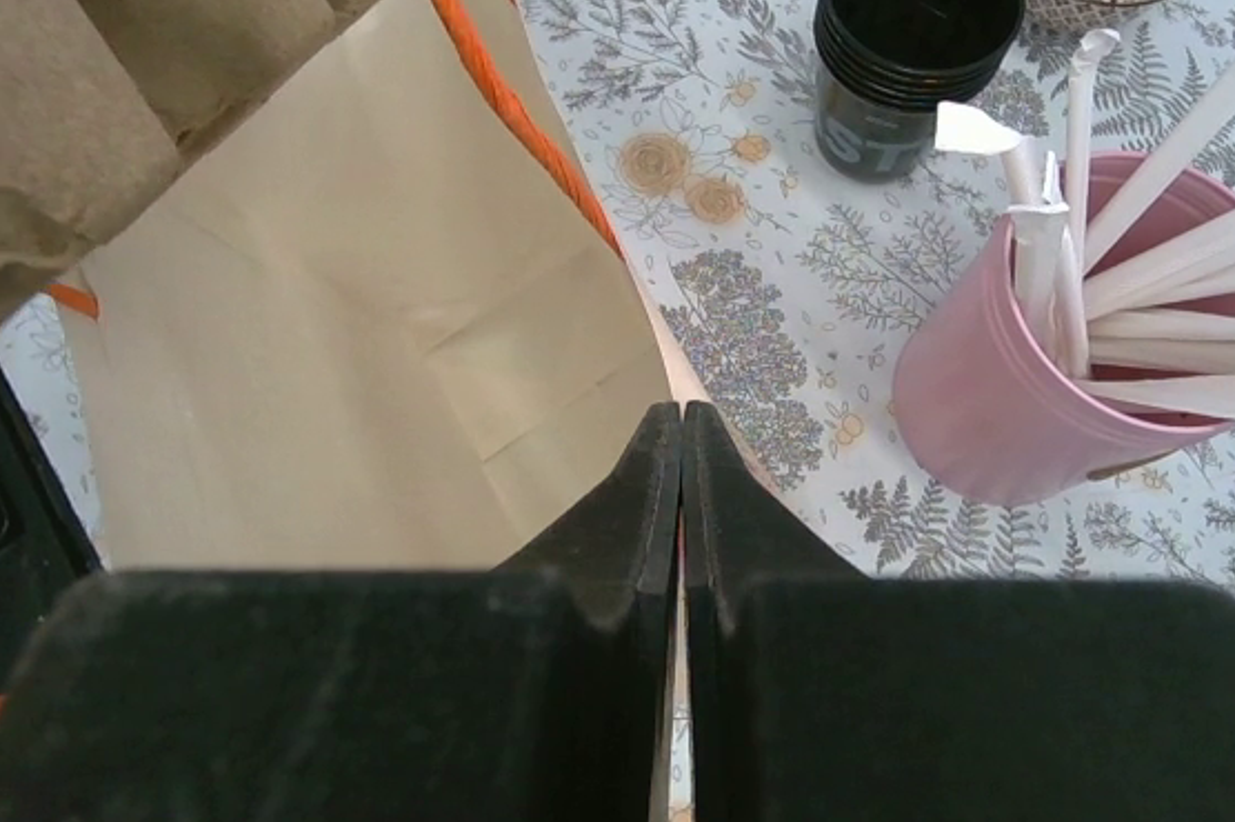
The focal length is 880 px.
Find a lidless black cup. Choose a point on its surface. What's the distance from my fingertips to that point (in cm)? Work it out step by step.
Where the fingertips would meet: at (683, 424), depth ≈ 14.9 cm
Lidless black cup: at (920, 7), depth ≈ 43.9 cm
Ahead = object depth - fingertip depth = 43.9 - 14.9 = 29.0 cm
Right of the fingertips ≈ 11.7 cm
Down from the fingertips ≈ -17.3 cm
Total distance = sqrt(ahead^2 + right^2 + down^2) = sqrt(29.0^2 + 11.7^2 + (-17.3)^2) = 35.7 cm
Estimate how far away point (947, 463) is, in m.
0.402
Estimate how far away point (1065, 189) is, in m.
0.316
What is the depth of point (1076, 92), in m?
0.292
